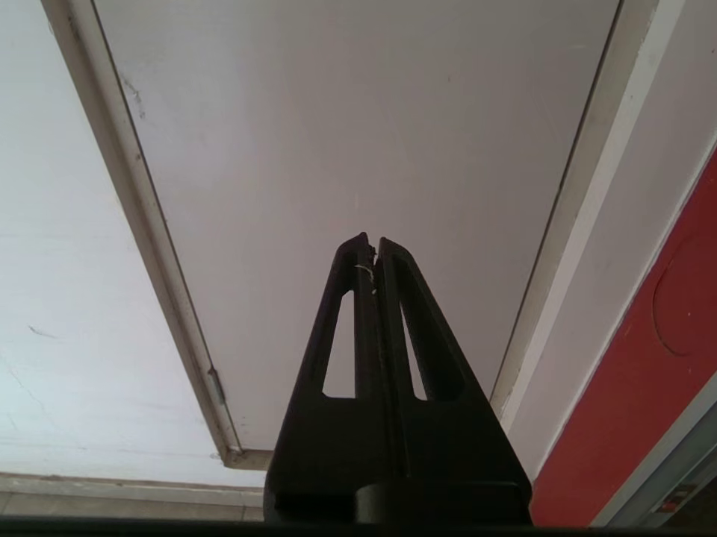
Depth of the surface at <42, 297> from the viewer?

about 70.0 cm

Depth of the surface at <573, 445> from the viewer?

about 81.8 cm

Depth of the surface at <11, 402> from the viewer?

about 91.1 cm

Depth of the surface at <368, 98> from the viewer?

about 52.1 cm

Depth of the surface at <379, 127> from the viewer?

about 54.2 cm

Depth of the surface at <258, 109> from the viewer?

about 52.9 cm

